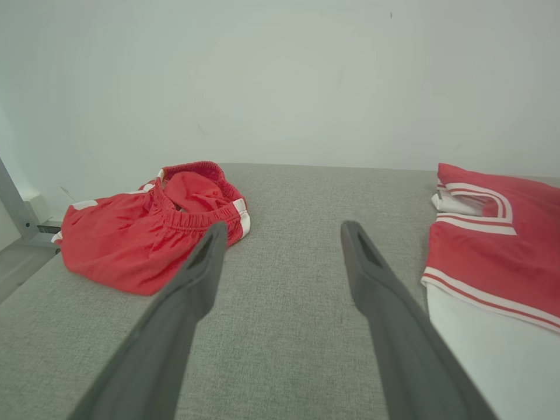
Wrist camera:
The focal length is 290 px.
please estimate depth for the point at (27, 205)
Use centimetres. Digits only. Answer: 74.6
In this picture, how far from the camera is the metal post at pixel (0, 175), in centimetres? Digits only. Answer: 68.1
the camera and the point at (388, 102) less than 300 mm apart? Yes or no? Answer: no
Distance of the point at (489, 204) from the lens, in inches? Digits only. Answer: 12.0
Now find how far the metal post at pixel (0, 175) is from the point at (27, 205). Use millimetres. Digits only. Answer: 100
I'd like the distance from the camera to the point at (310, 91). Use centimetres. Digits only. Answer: 60.8
